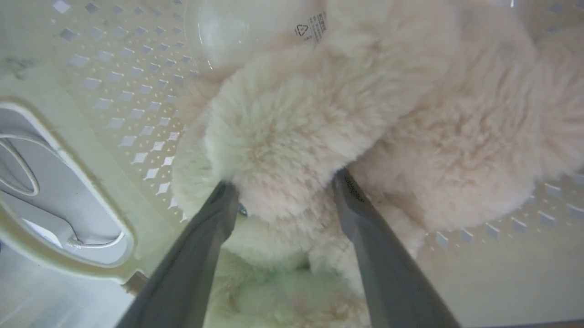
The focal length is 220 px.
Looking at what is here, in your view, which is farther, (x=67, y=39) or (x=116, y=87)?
(x=116, y=87)

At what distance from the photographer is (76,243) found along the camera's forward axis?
1.422 ft

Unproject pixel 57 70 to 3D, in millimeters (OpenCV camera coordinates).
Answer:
(-118, -45, 109)

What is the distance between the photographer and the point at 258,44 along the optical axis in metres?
0.189

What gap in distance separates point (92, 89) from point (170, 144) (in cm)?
5.5

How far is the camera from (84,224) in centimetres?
42.7

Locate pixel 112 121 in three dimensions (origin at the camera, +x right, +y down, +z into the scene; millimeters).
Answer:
(-105, -22, 131)

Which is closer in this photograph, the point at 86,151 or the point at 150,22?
the point at 86,151

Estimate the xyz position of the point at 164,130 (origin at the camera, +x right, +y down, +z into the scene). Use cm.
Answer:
(-8.9, -2.0, 16.1)

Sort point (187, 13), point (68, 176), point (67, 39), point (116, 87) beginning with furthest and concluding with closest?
point (68, 176), point (187, 13), point (116, 87), point (67, 39)

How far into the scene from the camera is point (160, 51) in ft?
0.529

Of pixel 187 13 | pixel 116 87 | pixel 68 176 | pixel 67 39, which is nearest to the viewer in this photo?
pixel 67 39

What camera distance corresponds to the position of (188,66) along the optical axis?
0.183 m

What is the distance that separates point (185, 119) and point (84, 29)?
0.249 ft

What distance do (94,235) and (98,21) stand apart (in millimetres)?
476

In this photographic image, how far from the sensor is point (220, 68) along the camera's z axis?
202 millimetres

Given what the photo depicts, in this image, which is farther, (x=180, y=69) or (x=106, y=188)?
(x=180, y=69)

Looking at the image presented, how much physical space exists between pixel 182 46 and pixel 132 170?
4.17 inches

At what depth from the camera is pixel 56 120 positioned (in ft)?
0.355

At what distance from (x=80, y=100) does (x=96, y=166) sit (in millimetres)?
37

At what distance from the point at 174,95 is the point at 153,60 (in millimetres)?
27

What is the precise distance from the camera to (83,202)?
0.395m

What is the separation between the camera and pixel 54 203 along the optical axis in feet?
1.375
